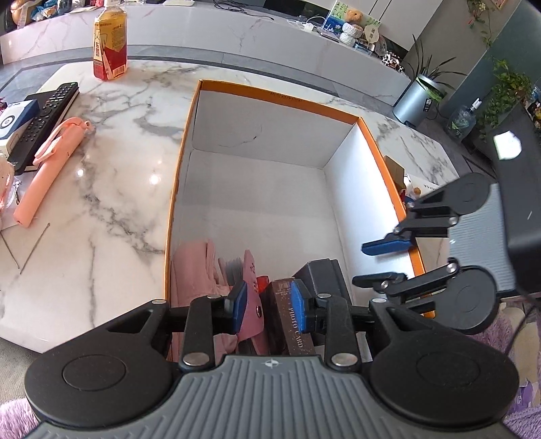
Operator: Find the distance between the spot at pixel column 467, row 116 and the camera. I need it in inches.
Robot: 72.8 inches
Operator: does the spot at pixel column 265, row 159 exceed 20 inches in distance from the camera
(Y/N)
Robot: N
Operator: Quick check: how far is the spot at pixel column 277, row 10 from the spot at pixel column 467, row 116, in inches?
Robot: 83.1 inches
Operator: How far is the spot at pixel column 423, row 76 located from the spot at pixel column 471, row 194, in inches?
Robot: 76.3 inches
Operator: is the spot at pixel column 315, row 221 further away than 6 inches from cam
(Y/N)
Robot: Y
Operator: State how much farther from the camera the spot at pixel column 277, row 10 is than the spot at pixel column 471, row 194. I need it in inches.
Robot: 48.4 inches
Operator: Which is the more distant of the spot at pixel column 125, row 114 and the spot at pixel column 423, row 76?
Robot: the spot at pixel column 423, row 76
